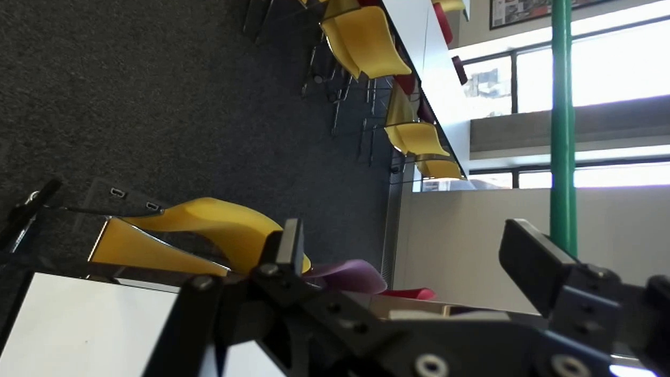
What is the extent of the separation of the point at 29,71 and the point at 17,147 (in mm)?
263

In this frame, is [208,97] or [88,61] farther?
[208,97]

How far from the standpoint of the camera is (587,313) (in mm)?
95

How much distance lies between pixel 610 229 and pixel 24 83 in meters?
4.118

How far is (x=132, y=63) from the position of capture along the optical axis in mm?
1621

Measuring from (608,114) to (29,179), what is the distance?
4.554 m

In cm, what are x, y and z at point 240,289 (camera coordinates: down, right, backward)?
(2.9, -2.7, -11.2)

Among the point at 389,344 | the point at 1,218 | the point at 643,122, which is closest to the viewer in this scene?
the point at 389,344

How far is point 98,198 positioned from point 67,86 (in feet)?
1.359

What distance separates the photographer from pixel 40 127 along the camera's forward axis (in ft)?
4.326

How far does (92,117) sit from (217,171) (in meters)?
0.618

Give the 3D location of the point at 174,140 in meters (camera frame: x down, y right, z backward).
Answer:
(-0.216, -0.726, -1.763)

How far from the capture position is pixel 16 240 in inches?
48.05

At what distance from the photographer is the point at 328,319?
0.291ft

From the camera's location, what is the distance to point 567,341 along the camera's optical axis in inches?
3.32

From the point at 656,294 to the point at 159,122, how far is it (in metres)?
1.843

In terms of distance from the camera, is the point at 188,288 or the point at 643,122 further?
the point at 643,122

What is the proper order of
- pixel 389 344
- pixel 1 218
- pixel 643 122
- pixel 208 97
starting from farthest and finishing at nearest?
pixel 643 122
pixel 208 97
pixel 1 218
pixel 389 344

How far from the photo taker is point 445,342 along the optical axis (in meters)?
0.092

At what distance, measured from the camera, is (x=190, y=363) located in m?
0.080

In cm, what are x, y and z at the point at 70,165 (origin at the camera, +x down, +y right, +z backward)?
(-8.2, -94.2, -139.4)

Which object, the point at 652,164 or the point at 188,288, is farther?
the point at 652,164

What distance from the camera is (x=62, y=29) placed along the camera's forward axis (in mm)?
1403
